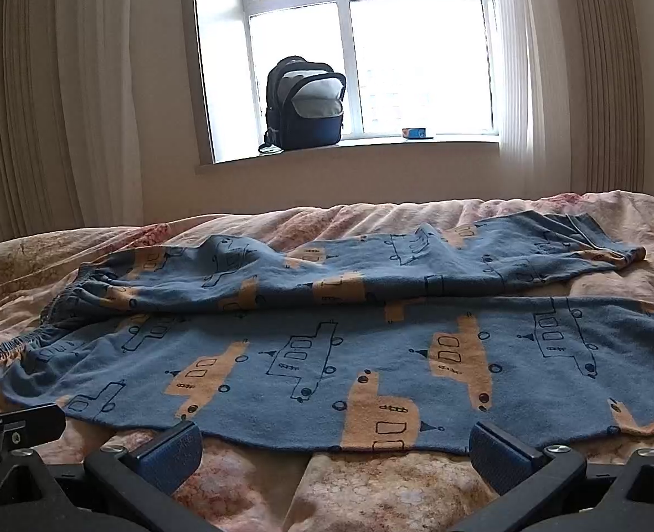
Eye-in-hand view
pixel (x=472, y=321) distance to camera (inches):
11.6
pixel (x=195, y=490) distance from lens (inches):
7.0
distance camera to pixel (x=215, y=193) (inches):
73.1
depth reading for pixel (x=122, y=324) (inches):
14.1
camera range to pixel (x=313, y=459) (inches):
7.5
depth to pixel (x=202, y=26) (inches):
67.0
